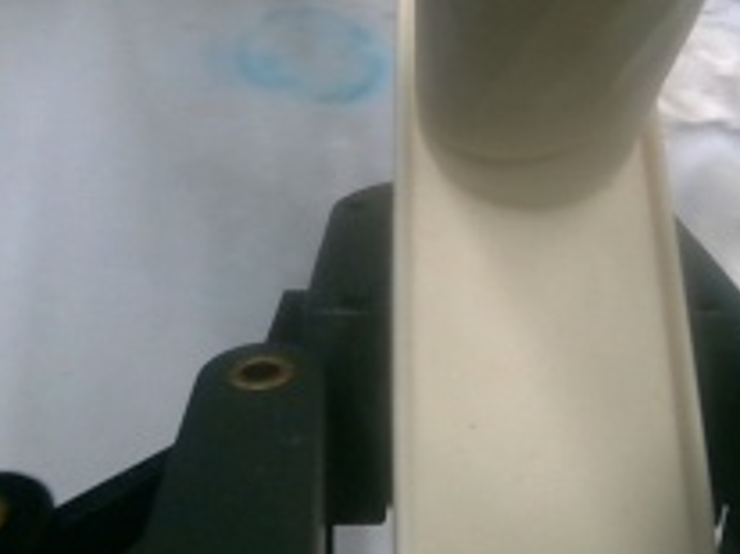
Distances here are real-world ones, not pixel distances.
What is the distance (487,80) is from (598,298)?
0.99 inches

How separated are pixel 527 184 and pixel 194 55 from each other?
0.657 feet

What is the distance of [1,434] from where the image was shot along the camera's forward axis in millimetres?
191

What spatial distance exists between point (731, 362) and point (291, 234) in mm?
161

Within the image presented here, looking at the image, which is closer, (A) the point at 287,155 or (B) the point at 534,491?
(B) the point at 534,491

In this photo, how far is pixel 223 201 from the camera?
0.755 ft

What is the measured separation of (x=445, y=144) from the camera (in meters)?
0.088

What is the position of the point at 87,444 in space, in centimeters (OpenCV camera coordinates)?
(-6.6, 3.9, 19.1)

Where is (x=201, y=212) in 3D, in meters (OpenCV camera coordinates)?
(-0.048, -0.019, 0.228)

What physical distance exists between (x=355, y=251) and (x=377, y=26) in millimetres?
203

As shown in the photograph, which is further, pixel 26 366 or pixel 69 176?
pixel 69 176

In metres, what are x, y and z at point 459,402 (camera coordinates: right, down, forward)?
(0.009, 0.012, 0.075)

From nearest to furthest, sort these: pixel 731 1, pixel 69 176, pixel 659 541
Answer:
pixel 659 541 < pixel 69 176 < pixel 731 1

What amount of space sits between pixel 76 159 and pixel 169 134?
28 mm

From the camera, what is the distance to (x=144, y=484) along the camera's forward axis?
7.2cm

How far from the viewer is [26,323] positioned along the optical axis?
20.6 cm

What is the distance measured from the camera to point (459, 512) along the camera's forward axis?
7.0 centimetres

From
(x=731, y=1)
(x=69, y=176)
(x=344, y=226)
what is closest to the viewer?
(x=344, y=226)

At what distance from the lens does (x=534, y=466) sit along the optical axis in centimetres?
7.2

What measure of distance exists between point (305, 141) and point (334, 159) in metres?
0.011

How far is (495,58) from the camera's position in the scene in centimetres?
7.3

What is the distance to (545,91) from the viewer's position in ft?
0.246

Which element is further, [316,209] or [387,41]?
[387,41]
